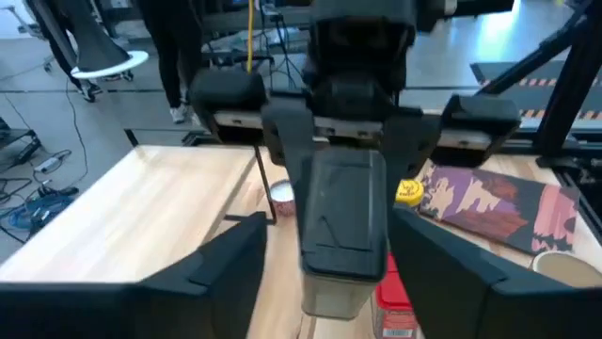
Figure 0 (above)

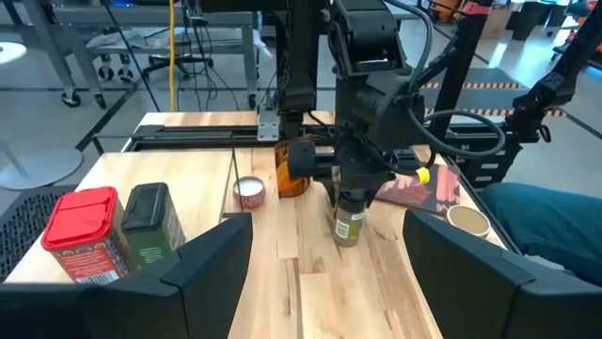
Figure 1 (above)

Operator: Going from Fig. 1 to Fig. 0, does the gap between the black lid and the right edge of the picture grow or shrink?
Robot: Shrink
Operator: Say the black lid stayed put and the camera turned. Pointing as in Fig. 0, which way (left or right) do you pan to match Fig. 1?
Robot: Right
